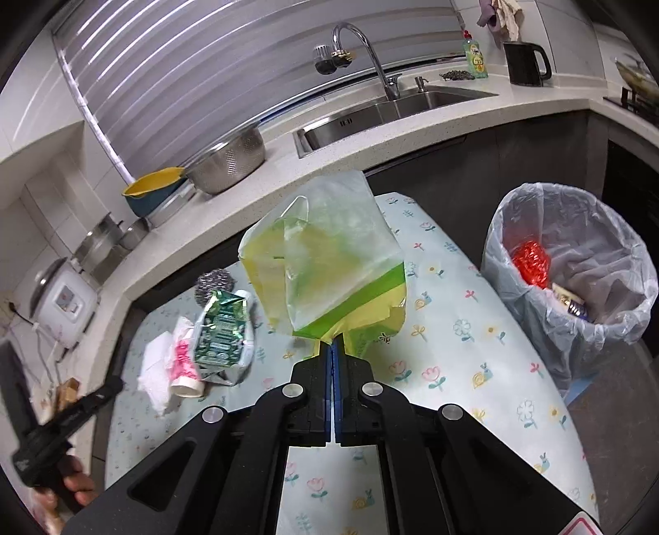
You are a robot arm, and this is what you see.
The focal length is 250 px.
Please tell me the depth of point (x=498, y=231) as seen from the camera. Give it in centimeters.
23.8 cm
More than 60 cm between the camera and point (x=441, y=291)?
no
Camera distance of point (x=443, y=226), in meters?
0.575 m
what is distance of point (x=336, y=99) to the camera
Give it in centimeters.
79.0 cm
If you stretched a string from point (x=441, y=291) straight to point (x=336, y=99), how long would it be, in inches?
34.7 in
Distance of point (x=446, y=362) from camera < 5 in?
no
